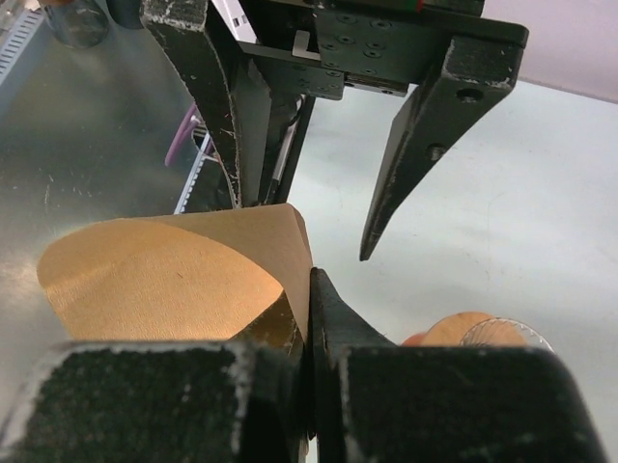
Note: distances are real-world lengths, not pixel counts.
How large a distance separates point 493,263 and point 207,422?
58.7 centimetres

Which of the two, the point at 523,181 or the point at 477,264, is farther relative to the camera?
the point at 523,181

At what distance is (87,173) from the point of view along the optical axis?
55.0 centimetres

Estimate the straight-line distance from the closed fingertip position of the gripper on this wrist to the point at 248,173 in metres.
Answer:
0.064

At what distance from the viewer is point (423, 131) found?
0.136 metres

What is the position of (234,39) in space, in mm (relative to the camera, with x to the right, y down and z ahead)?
(-28, -70, 134)

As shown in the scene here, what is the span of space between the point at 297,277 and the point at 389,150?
0.246ft

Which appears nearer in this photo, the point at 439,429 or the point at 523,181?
the point at 439,429

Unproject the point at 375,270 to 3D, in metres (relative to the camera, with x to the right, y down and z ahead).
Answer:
(0.087, 0.052, 0.533)

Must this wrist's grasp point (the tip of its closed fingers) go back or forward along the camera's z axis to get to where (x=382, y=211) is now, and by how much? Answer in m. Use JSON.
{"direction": "forward", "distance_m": 0.026}

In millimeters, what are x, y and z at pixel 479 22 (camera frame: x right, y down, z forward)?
(46, -59, 104)

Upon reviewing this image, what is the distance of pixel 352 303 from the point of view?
51.6 cm

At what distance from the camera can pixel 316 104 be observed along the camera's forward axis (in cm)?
62.0

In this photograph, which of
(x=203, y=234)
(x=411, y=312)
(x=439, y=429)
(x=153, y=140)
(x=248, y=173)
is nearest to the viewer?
(x=439, y=429)

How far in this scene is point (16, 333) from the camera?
0.471m

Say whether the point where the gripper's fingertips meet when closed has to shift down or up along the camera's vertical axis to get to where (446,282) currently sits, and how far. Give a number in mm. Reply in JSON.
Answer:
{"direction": "down", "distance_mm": 52}

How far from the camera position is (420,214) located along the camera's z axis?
567mm

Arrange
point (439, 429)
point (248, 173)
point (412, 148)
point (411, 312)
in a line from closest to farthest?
point (439, 429)
point (412, 148)
point (248, 173)
point (411, 312)

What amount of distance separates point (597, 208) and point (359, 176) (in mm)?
383

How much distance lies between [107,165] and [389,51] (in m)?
0.543

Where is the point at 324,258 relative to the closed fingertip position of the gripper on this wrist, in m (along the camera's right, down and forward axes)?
(0.018, 0.018, 0.384)

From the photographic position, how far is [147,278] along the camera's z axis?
0.424 feet

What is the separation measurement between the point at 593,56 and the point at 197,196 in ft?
2.322

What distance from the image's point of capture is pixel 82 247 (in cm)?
12.0

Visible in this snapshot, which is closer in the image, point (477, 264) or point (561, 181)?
point (477, 264)

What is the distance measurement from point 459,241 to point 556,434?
563 mm

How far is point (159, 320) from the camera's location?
13.6cm
